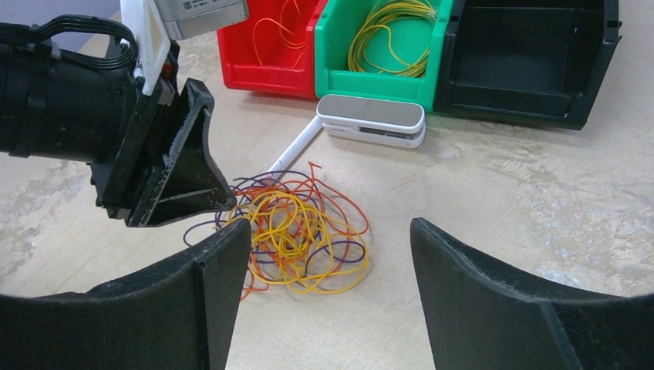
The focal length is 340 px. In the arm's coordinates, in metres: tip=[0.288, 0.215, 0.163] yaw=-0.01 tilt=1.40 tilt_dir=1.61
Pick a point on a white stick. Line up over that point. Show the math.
White stick: pixel (291, 153)
Where the gripper would land: (379, 293)
Gap right in the picture ≈ -0.080 m
Gap up in the picture ≈ 0.143 m
Picture right, in the arm's axes = (cos(yaw), sin(yaw)) = (cos(-0.01), sin(-0.01)) = (1.000, -0.010)
Picture up, in the arm's axes = (-sin(yaw), cos(yaw)) = (0.010, 1.000)
Move = gap right * picture right + gap up * picture up = -0.080 * (1.000, -0.010) + 0.143 * (0.010, 1.000) = (-0.079, 0.144) m
Goal = tip + move = (0.288, 0.215) + (-0.079, 0.144) = (0.209, 0.359) m
Distance to move = sqrt((-0.079)^2 + 0.144^2) = 0.164 m
Lined up to begin with (within 0.02 m)? 0.164 >= 0.02, so no
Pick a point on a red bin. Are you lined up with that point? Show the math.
Red bin: pixel (264, 44)
Where the gripper would land: (379, 293)
Gap right in the picture ≈ -0.119 m
Gap up in the picture ≈ 0.305 m
Picture right, in the arm's axes = (cos(yaw), sin(yaw)) = (cos(-0.01), sin(-0.01)) = (1.000, -0.010)
Picture up, in the arm's axes = (-sin(yaw), cos(yaw)) = (0.010, 1.000)
Move = gap right * picture right + gap up * picture up = -0.119 * (1.000, -0.010) + 0.305 * (0.010, 1.000) = (-0.116, 0.306) m
Goal = tip + move = (0.288, 0.215) + (-0.116, 0.306) = (0.172, 0.521) m
Distance to move = sqrt((-0.116)^2 + 0.306^2) = 0.327 m
Lined up (within 0.02 m)? 0.327 >= 0.02, so no
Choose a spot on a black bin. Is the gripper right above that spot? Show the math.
Black bin: pixel (530, 48)
Where the gripper would land: (379, 293)
Gap right in the picture ≈ 0.175 m
Gap up in the picture ≈ 0.237 m
Picture right, in the arm's axes = (cos(yaw), sin(yaw)) = (cos(-0.01), sin(-0.01)) = (1.000, -0.010)
Picture up, in the arm's axes = (-sin(yaw), cos(yaw)) = (0.010, 1.000)
Move = gap right * picture right + gap up * picture up = 0.175 * (1.000, -0.010) + 0.237 * (0.010, 1.000) = (0.177, 0.235) m
Goal = tip + move = (0.288, 0.215) + (0.177, 0.235) = (0.465, 0.450) m
Distance to move = sqrt(0.177^2 + 0.235^2) = 0.294 m
Lined up (within 0.02 m)? 0.294 >= 0.02, so no
